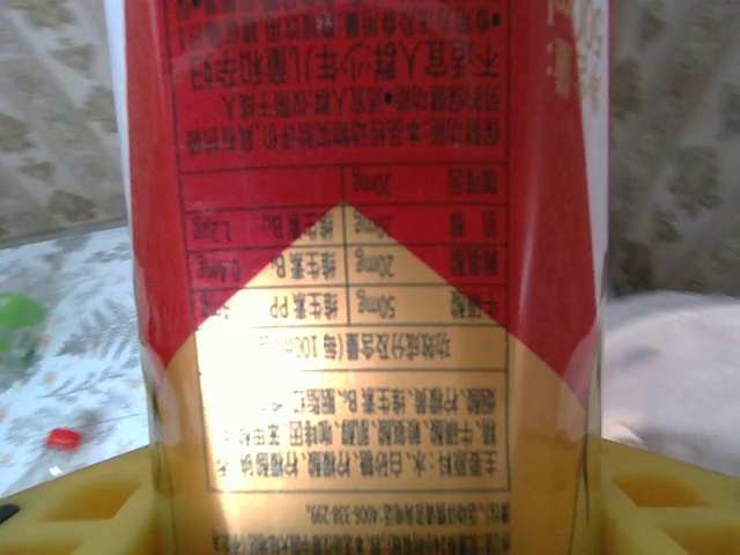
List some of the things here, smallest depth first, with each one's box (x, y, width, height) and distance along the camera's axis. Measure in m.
1. white round object: [602, 299, 138, 177]; 0.236 m
2. red bottle cap: [46, 428, 36, 23]; 0.450 m
3. green plastic object: [0, 293, 47, 74]; 0.540 m

